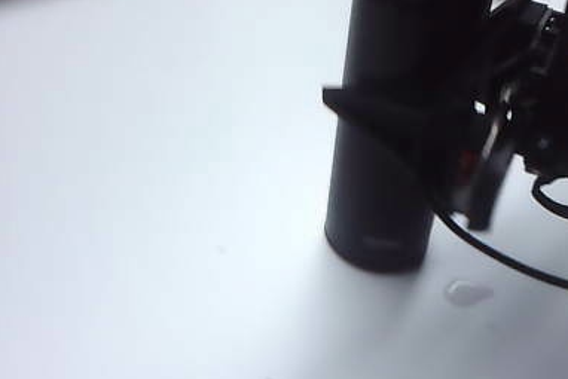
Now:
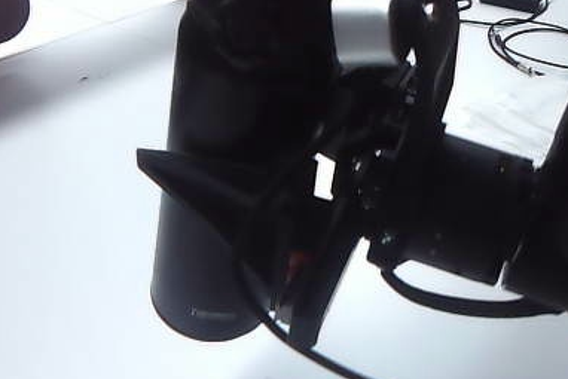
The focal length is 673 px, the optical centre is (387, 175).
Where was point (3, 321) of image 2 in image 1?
[181, 112]
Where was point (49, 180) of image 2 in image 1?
[218, 9]
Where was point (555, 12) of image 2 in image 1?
out of view
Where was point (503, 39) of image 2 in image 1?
out of view
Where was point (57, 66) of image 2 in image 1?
out of view
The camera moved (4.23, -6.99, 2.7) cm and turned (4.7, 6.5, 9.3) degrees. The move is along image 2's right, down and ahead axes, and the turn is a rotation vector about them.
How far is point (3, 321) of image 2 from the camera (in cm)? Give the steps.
In image 1: (181, 112)
Lens distortion: small
Corrected for the turn = (181, 112) rotated by (-4.7, -6.5, -9.3) degrees = (92, 208)
Parallax in y = 208 - 321 = -113 px
Pixels from centre = 208 - 175 = 33 px
Depth = (focal length × move down - pixels from centre × move ahead) / parallax = (673 × (-6.99) - 33 × 2.7) / (-113) = (-4704.27 - 89.1) / (-113) = -4793.37 / (-113) = 42.4 cm
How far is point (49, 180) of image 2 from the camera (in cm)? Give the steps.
In image 1: (218, 9)
Lens distortion: small
Corrected for the turn = (218, 9) rotated by (-4.7, -6.5, -9.3) degrees = (117, 97)
Parallax in y = 97 - 180 = -83 px
Pixels from centre = 97 - 175 = -78 px
Depth = (focal length × move down - pixels from centre × move ahead) / parallax = (673 × (-6.99) - (-78) × 2.7) / (-83) = (-4704.27 - (-210.6)) / (-83) = -4493.67 / (-83) = 54.1 cm
